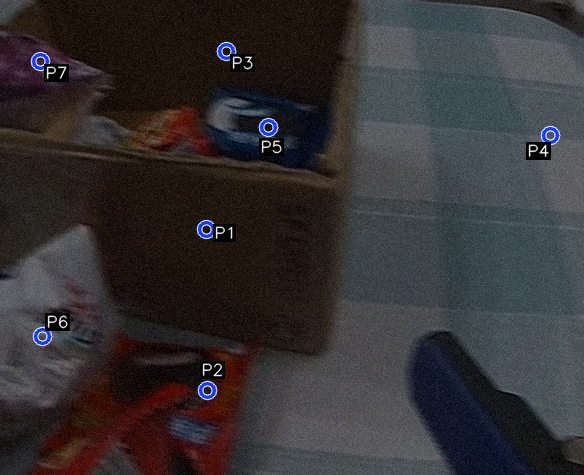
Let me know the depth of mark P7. 0.233m
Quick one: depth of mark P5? 0.312m
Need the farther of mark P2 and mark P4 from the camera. mark P4
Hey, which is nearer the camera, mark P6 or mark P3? mark P6
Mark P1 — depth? 0.201m
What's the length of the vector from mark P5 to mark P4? 0.218m
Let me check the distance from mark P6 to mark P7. 0.139m
